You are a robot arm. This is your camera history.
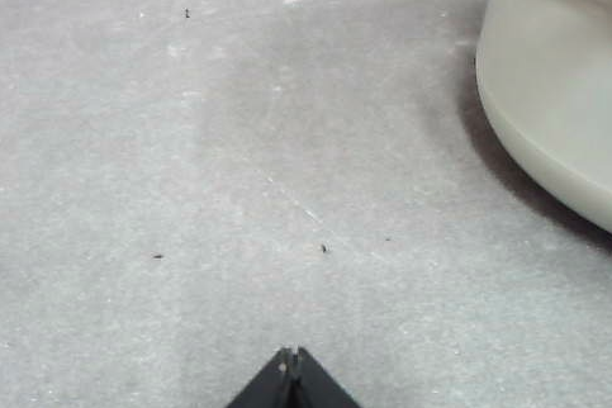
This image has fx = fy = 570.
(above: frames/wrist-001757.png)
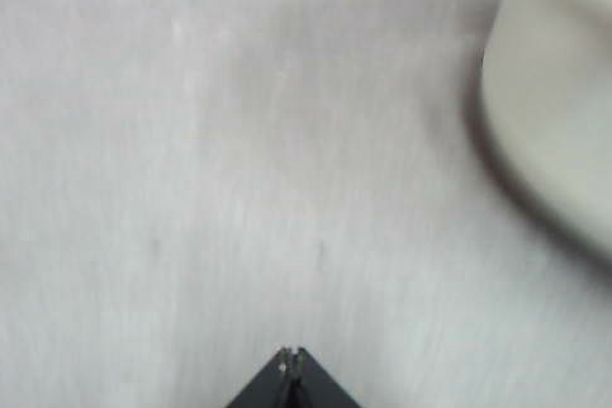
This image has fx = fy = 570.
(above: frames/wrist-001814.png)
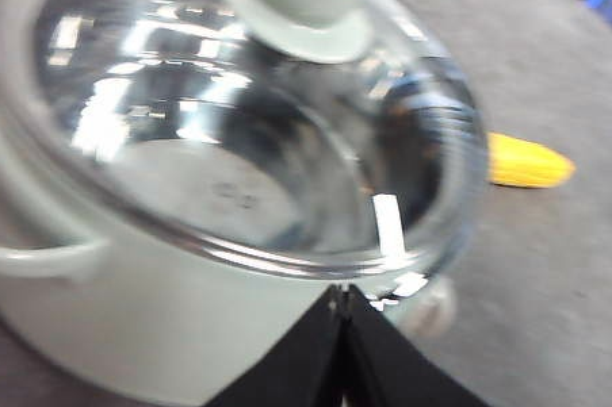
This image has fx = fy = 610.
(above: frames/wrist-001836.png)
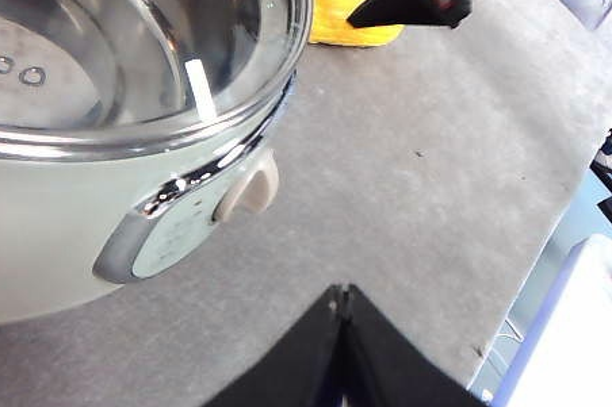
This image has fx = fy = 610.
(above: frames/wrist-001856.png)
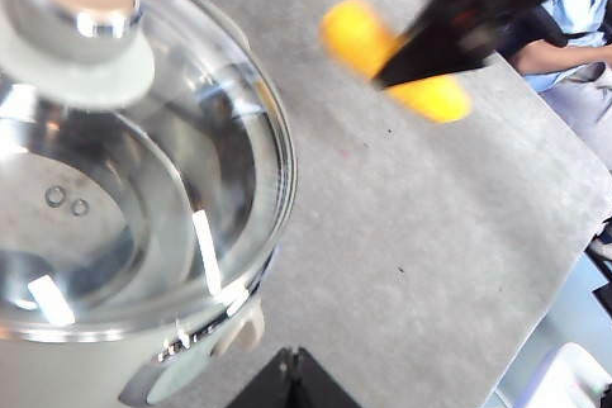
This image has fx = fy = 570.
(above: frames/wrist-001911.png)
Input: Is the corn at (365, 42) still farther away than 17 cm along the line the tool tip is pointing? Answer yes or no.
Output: yes
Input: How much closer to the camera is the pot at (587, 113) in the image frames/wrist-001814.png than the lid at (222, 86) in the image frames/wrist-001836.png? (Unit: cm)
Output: 17.6 cm
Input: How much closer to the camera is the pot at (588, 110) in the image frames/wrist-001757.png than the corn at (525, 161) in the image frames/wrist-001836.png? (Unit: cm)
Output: 33.0 cm
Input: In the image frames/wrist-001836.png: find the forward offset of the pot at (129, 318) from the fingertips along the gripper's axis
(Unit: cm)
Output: 8.5 cm
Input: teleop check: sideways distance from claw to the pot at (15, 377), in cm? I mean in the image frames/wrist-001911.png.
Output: left 10.7 cm
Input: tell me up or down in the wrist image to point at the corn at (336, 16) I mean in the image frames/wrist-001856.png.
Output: up
